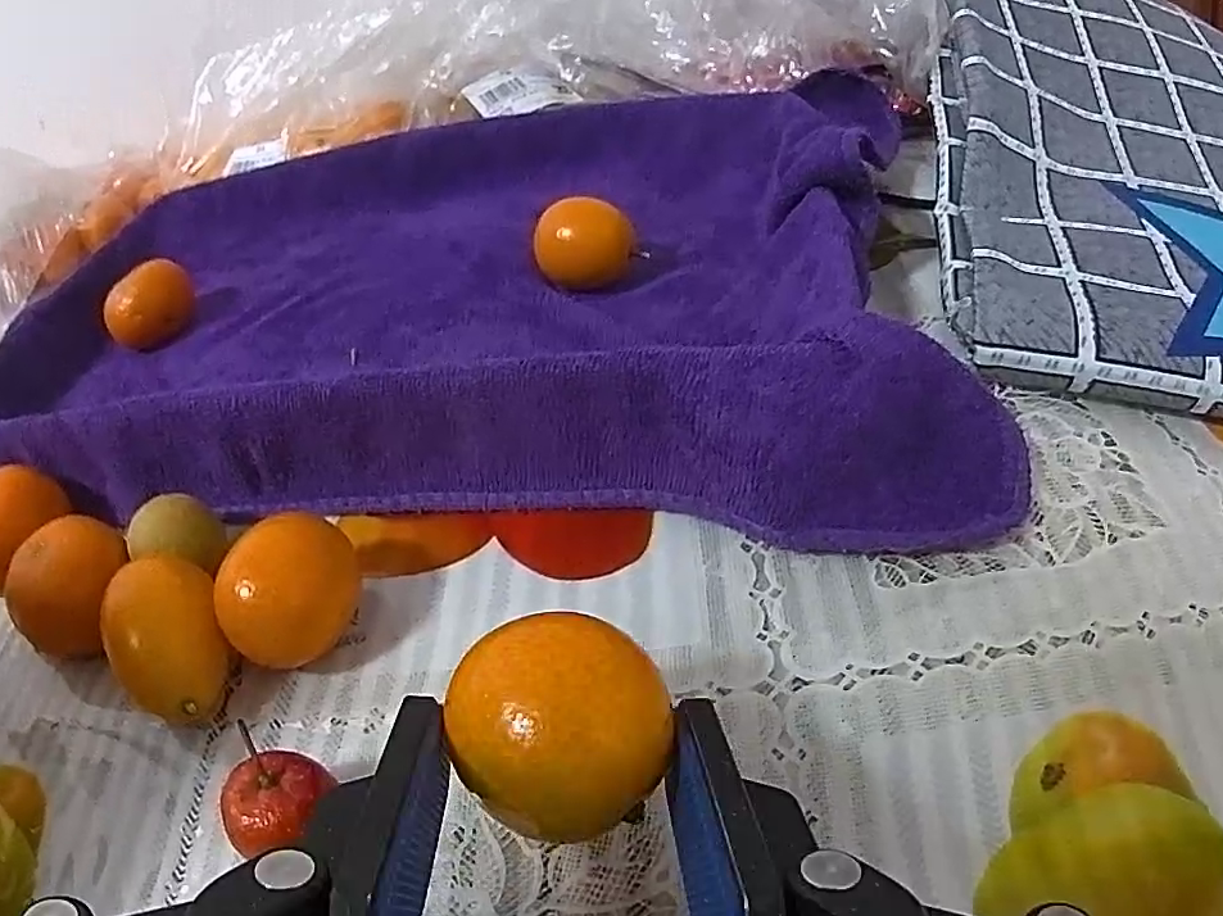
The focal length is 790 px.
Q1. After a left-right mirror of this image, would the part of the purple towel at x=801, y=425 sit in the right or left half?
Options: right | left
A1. left

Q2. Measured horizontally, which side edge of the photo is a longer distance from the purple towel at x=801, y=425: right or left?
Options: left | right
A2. left

